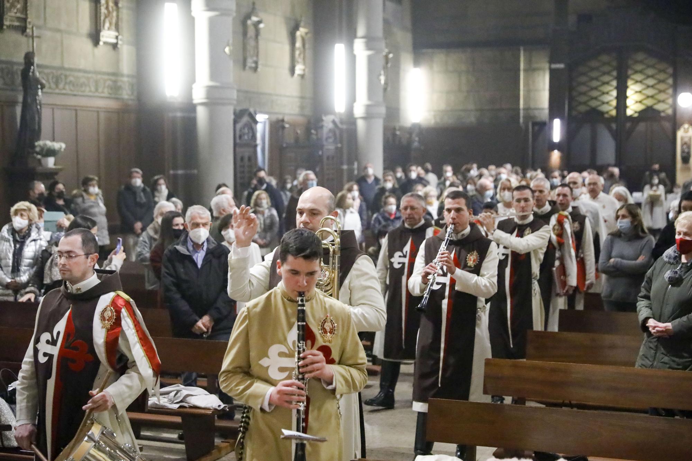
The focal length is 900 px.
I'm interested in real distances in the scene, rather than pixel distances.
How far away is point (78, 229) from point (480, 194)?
1105 cm

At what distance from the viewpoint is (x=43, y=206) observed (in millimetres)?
12477

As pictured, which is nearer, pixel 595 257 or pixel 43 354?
pixel 43 354

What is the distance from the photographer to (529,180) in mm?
17062

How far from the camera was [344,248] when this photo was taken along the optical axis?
4.77 m

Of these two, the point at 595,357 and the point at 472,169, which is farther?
the point at 472,169

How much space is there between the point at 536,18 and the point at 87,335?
1132 inches

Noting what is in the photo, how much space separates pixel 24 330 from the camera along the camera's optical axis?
6168 mm

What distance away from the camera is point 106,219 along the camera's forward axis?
14328 millimetres

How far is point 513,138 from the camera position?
3112cm

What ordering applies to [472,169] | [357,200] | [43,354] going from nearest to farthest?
[43,354] < [357,200] < [472,169]

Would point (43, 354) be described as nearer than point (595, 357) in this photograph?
Yes

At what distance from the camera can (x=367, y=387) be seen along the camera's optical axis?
884cm

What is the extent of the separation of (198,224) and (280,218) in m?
8.65

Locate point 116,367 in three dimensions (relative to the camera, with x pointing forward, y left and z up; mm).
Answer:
(4430, 1125, -671)

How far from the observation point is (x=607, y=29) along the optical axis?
29781 millimetres

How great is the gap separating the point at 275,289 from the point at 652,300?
3.16 meters

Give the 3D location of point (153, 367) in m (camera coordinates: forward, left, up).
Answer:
(4.48, 0.95, -0.68)

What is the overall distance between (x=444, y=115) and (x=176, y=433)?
2571cm

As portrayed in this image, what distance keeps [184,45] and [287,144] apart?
19.0ft

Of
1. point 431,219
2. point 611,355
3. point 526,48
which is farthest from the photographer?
point 526,48

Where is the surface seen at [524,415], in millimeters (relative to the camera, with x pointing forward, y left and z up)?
(4703, -926, -963)

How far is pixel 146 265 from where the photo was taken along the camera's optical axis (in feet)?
29.9
